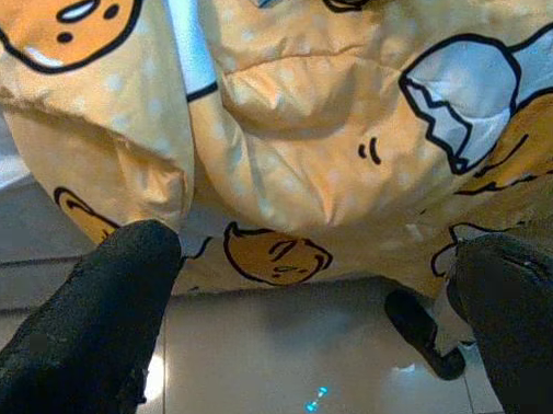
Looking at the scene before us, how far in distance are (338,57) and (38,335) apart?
334 mm

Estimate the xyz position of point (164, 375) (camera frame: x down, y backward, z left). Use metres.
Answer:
(0.303, -0.799, 0.201)

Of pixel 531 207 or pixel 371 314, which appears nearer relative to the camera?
pixel 531 207

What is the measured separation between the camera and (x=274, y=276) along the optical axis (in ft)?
1.984

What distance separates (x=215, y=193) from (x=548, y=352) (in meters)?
0.349

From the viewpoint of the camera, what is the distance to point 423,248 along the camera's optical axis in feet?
1.995

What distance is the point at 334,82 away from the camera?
35.6 cm

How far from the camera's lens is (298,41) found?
354 millimetres

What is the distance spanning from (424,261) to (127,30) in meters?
0.519

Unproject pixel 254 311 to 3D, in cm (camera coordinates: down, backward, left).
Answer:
(20.2, -85.7, 4.2)

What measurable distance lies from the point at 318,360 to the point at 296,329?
7.0cm

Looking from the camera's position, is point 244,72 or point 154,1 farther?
point 244,72

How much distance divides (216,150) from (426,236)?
0.304 meters

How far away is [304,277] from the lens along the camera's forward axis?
0.602 m

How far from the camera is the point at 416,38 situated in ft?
1.172

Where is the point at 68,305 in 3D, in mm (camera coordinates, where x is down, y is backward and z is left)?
(15, -66, 31)

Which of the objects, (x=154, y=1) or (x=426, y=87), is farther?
(x=426, y=87)

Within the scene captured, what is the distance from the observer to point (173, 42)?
1.015ft

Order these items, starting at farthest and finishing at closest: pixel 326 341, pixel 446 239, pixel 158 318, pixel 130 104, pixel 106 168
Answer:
pixel 326 341 → pixel 446 239 → pixel 106 168 → pixel 130 104 → pixel 158 318

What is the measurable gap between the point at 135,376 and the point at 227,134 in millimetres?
265

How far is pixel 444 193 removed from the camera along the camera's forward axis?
1.375 feet

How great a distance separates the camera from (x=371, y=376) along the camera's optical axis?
0.809m

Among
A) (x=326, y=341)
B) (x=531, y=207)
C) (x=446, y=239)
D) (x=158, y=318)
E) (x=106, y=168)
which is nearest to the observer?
(x=158, y=318)
